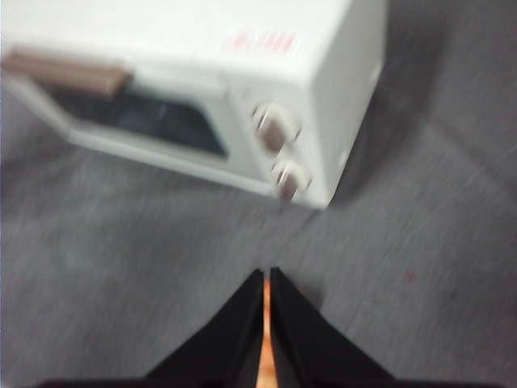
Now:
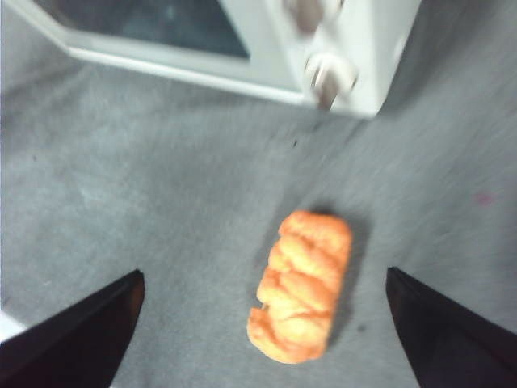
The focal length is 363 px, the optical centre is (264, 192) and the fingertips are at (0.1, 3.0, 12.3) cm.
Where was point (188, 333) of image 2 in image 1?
out of view
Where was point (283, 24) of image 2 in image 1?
[257, 140]
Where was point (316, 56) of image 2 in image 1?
[280, 162]
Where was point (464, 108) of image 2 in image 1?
[395, 204]
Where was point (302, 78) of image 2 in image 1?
[269, 175]
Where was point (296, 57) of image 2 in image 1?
[265, 162]
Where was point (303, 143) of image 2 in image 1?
[269, 224]
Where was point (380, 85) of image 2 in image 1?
[329, 185]
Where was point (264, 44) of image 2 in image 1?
[240, 149]
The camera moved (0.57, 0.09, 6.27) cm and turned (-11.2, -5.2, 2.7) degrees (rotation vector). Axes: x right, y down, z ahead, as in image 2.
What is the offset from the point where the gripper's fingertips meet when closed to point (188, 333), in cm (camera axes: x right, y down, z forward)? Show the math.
Same point in image 1: out of view, so can't triangulate
Estimated depth ~ 30.7 cm
Right of the camera = (x - centre x) * depth / focal length = (188 - 264) * 30.7 / 363 = -6.4 cm
Down from the camera = (y - centre y) * depth / focal length = (333 - 192) * 30.7 / 363 = 11.9 cm
From the fingertips = (right, down, depth) - fingertips = (-6.4, 11.9, 30.7) - (0.1, 3.0, 12.3) = (-6.5, 8.9, 18.4) cm
Between the fingers? no
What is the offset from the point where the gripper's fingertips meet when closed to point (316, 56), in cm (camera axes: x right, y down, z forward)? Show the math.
Same point in image 1: (280, 162)
Lens distortion: small
With the camera's turn undone = (280, 162) rotated by (11.2, 5.2, -2.7) degrees = (311, 86)
Parallax in y = 86 - 56 = 30 px
Pixels from centre = 86 - 192 = -106 px
Depth = (focal length * move down - pixels from centre * move ahead) / parallax = (363 * 0.09 - (-106) * 6.27) / 30 = (32.67 - (-664.62)) / 30 = 697.29 / 30 = 23.2 cm
Right of the camera = (x - centre x) * depth / focal length = (316 - 264) * 23.2 / 363 = 3.3 cm
Down from the camera = (y - centre y) * depth / focal length = (56 - 192) * 23.2 / 363 = -8.7 cm
From the fingertips = (right, down, depth) - fingertips = (3.3, -8.7, 23.2) - (0.1, 3.0, 12.3) = (3.2, -11.7, 10.9) cm
Between the fingers? no
